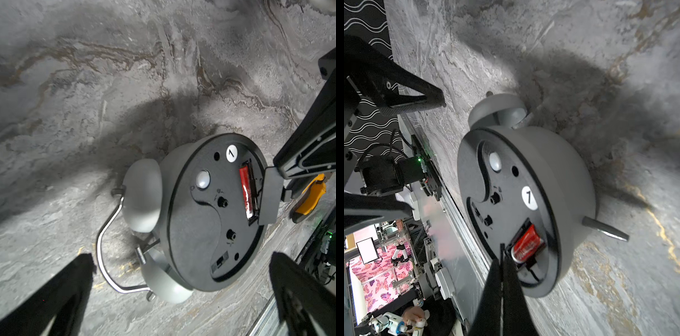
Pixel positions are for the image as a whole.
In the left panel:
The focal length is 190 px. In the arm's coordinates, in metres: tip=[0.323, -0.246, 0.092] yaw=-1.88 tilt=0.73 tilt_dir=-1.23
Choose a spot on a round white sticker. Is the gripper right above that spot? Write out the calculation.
Round white sticker: pixel (231, 153)
Going straight down, the gripper lands at: (149, 236)
Error right in the image ≈ 0.066 m
Error up in the image ≈ 0.052 m
Image right, in the arm's axes = (cos(yaw), sin(yaw)) = (cos(-1.88), sin(-1.88)) = (-0.304, -0.953)
Image up, in the arm's axes = (-sin(yaw), cos(yaw)) = (0.953, -0.304)
Move = error right × image right + error up × image up = 0.066 × (-0.304, -0.953) + 0.052 × (0.953, -0.304) = (0.029, -0.079) m
Target = tip + move = (0.323, -0.246) + (0.029, -0.079) = (0.352, -0.325) m
Distance to move = √(0.029² + (-0.079)²) = 0.084 m
Lined up (within 0.02 m)? 0.084 ≥ 0.02, so no
